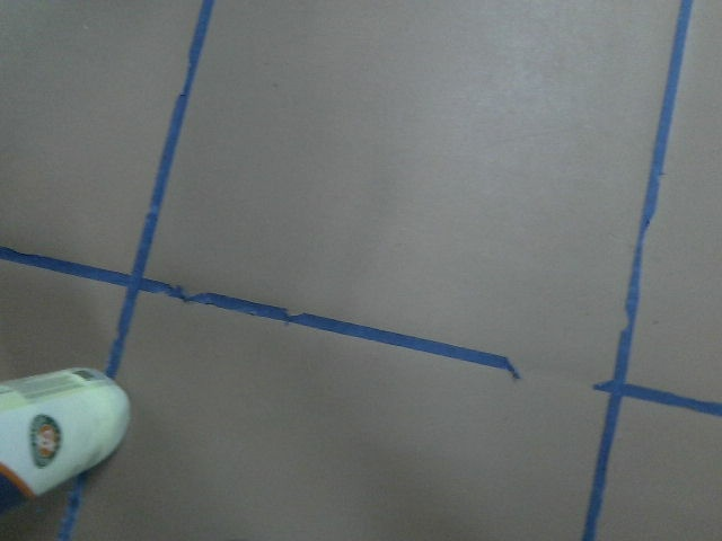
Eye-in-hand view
How far apart, point to point, are point (627, 45) and point (34, 104)?
(A) 0.505 m
(B) 0.347 m
Answer: A
Give the depth of point (120, 478) relative to the camera.
(A) 1.943 m
(B) 0.408 m
(C) 0.891 m
(D) 4.237 m
Answer: B
How far does point (103, 452) lie from the point of view of this shot?
(A) 0.810 m
(B) 0.552 m
(C) 0.376 m
Answer: C
